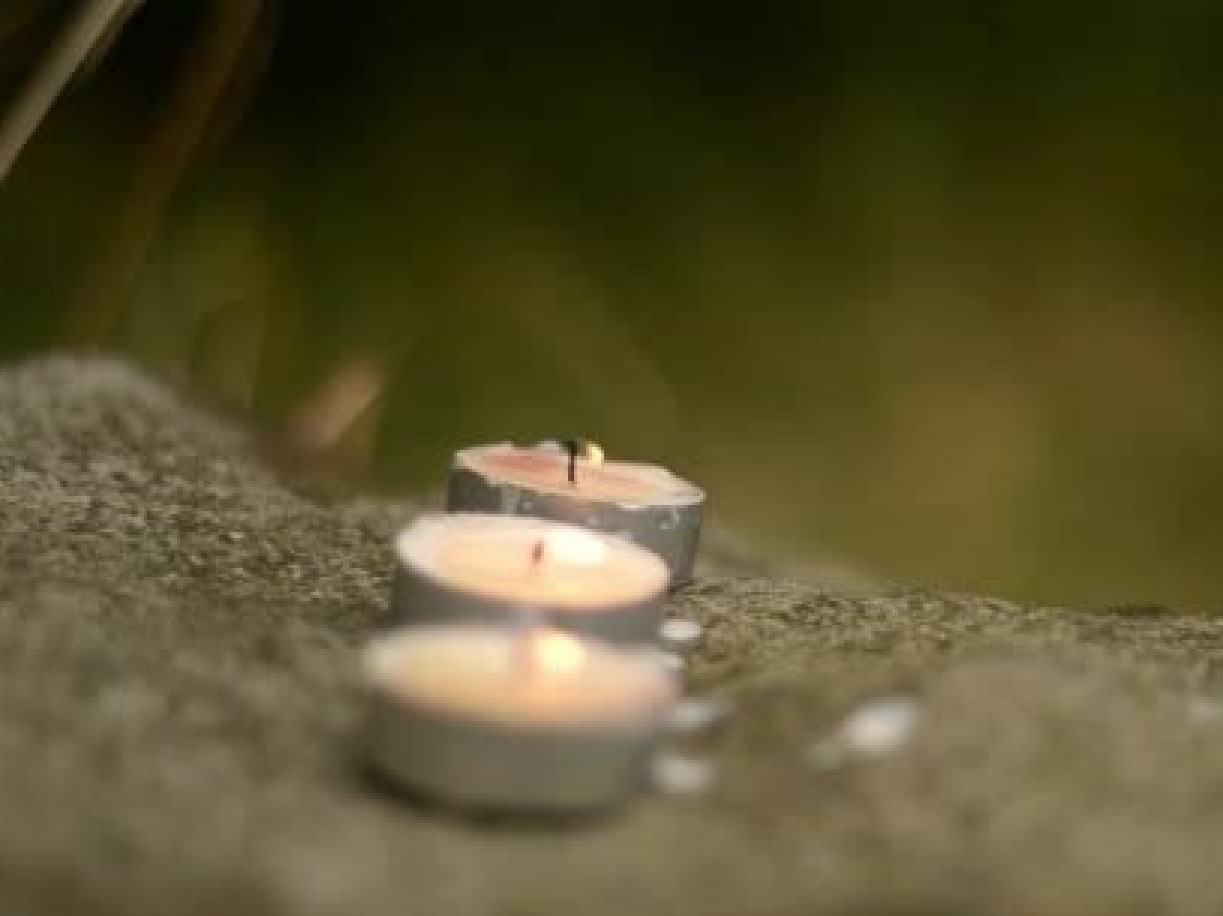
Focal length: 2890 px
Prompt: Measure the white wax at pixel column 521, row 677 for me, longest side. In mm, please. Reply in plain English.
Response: I'd say 39 millimetres.

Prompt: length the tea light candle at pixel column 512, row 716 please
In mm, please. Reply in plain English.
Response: 36 millimetres.

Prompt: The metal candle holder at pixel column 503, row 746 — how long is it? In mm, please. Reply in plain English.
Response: Estimated 34 millimetres.

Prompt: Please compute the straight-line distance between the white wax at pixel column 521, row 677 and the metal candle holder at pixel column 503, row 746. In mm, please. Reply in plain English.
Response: Somewhere around 21 millimetres.

